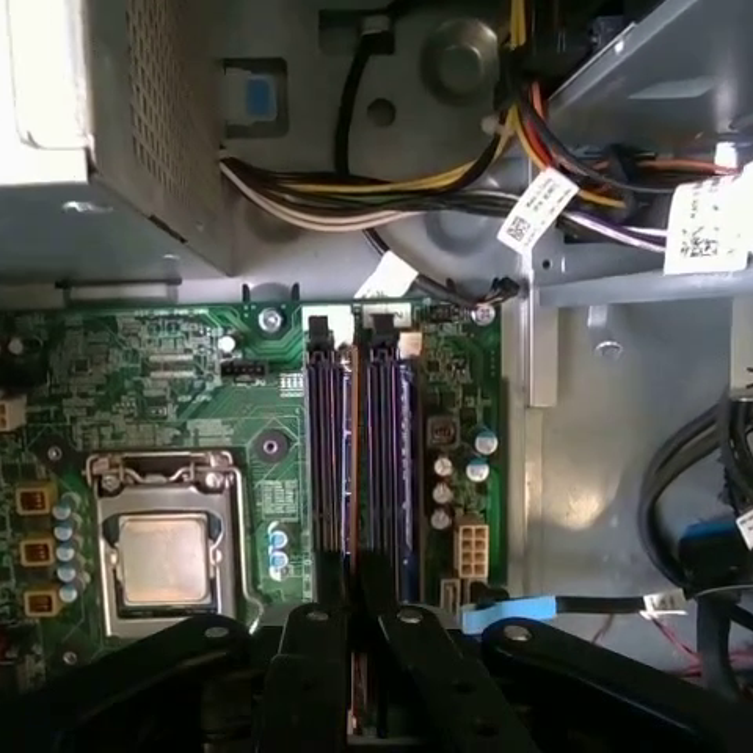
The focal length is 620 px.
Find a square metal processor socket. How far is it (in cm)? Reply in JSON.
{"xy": [163, 549], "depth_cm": 21.3}
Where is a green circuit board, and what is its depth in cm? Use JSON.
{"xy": [160, 380], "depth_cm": 21.2}
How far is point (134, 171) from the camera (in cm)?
8.4
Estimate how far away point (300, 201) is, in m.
0.200
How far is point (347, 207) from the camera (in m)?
0.205
